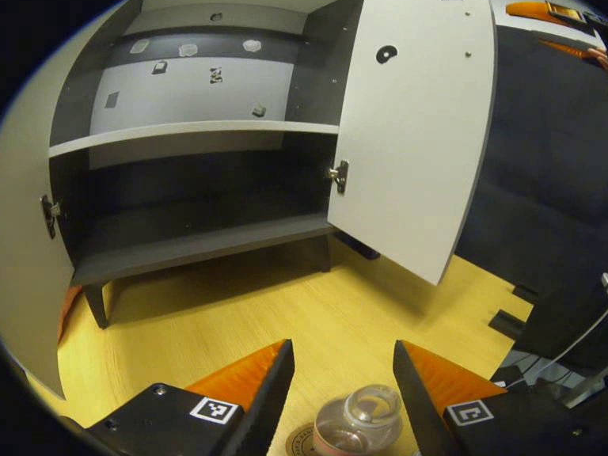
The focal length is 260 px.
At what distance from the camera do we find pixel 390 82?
28.3cm

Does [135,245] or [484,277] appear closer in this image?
[135,245]

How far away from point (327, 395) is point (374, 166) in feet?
1.127

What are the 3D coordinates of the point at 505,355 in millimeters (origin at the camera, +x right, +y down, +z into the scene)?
(313, 235, 258)

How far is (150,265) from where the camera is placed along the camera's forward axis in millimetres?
290

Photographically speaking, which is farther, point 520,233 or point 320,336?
point 520,233

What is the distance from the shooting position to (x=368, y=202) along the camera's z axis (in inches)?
13.86

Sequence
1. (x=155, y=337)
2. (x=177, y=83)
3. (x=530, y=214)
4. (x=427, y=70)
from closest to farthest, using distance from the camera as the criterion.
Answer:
(x=427, y=70)
(x=155, y=337)
(x=177, y=83)
(x=530, y=214)

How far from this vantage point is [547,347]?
62.0 centimetres

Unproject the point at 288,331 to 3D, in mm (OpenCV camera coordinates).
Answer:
(-27, 167, 336)

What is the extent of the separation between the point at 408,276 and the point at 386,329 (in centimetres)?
17.2

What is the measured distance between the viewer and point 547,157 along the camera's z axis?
1.964ft

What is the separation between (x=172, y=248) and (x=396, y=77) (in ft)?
1.346

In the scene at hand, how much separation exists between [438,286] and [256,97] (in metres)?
0.652

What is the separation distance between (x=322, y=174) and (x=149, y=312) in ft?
1.370

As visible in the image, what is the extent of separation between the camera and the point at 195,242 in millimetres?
348

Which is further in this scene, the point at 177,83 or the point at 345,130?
the point at 177,83

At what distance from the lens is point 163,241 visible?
347 mm

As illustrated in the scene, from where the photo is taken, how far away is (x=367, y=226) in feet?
1.173

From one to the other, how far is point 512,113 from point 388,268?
900 millimetres

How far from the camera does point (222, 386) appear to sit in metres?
0.083

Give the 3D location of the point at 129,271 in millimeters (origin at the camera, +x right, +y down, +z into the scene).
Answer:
(-237, 59, 276)

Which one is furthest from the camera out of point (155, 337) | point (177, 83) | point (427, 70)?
point (177, 83)
